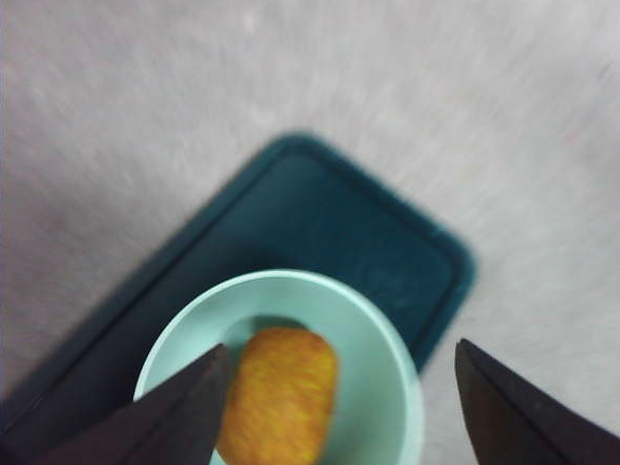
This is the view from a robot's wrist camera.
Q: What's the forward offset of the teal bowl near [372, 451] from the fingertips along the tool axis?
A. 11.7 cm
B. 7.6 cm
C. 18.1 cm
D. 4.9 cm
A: B
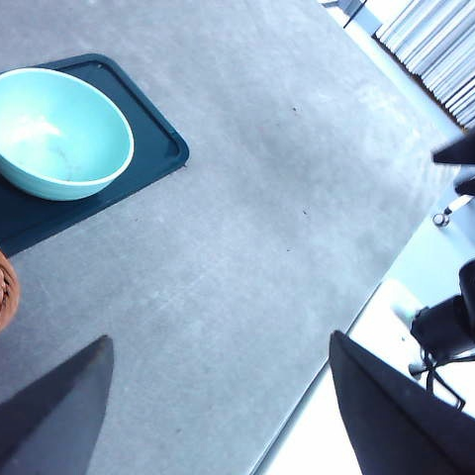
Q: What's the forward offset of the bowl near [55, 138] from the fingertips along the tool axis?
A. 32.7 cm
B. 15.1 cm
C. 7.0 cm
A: A
